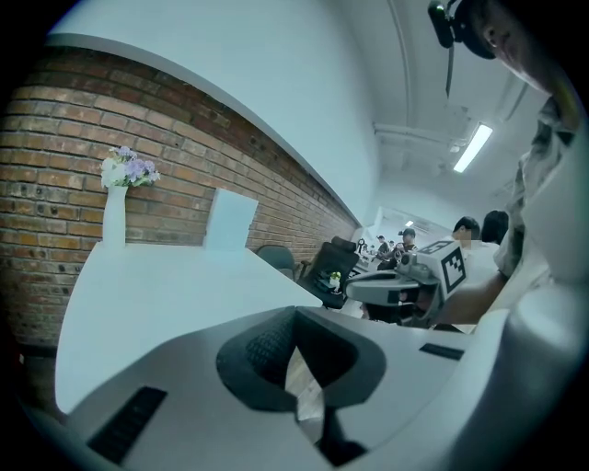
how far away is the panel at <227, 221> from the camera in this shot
0.689 m.
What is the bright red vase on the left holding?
The vase is white, and it holds flowers.
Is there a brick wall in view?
Yes, a brick wall runs along the left side.
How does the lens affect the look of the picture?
Fisheye distortion with dark, rounded corners.
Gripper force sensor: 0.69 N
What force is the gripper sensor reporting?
The gripper force sensor reports 0.69 N.
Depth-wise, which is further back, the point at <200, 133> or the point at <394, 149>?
The point at <394, 149>.
